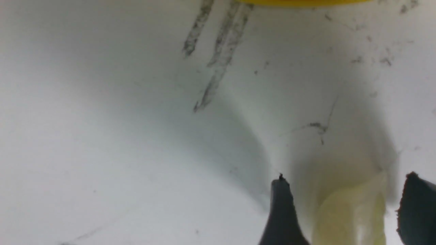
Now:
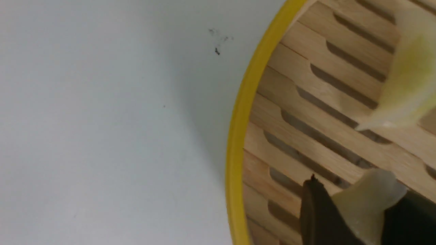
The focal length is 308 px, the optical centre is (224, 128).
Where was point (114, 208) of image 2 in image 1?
out of view
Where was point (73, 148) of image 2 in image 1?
out of view
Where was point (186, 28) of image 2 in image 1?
out of view
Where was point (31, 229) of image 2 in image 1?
out of view
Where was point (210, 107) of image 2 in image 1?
out of view
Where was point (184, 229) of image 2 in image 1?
out of view
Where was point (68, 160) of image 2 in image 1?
out of view
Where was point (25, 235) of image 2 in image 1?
out of view
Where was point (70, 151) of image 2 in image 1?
out of view
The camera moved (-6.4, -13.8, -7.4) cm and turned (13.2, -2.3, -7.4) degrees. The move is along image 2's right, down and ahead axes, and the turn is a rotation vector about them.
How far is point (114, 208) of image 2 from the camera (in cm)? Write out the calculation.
Same point in image 1: out of view, so can't triangulate
Depth by eye ≈ 20.2 cm
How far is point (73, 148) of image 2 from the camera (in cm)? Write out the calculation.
Same point in image 1: out of view, so can't triangulate
Depth by eye ≈ 20.7 cm
